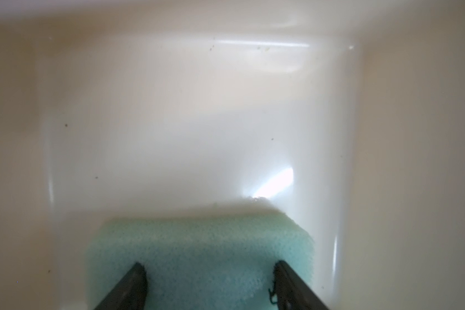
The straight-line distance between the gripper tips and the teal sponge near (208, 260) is 0.3 in.
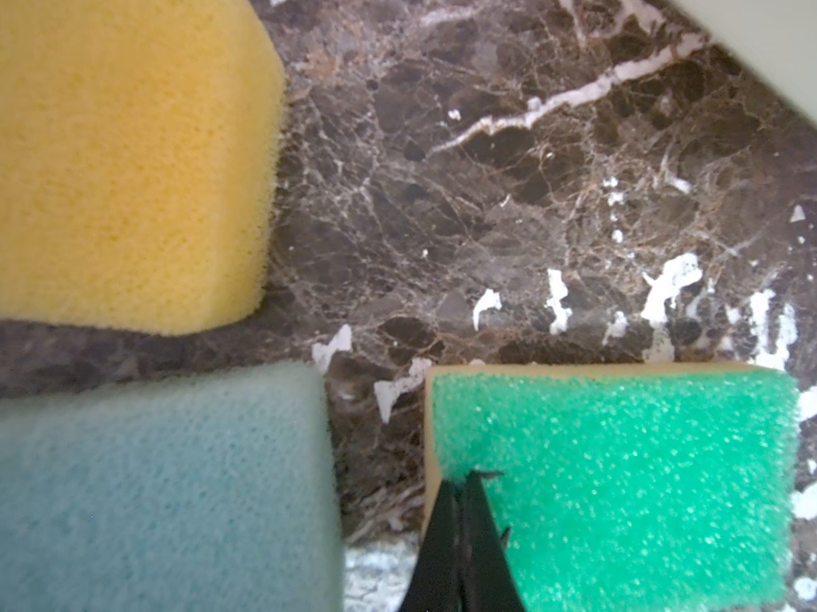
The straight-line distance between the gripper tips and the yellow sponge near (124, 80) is 4.4 in.
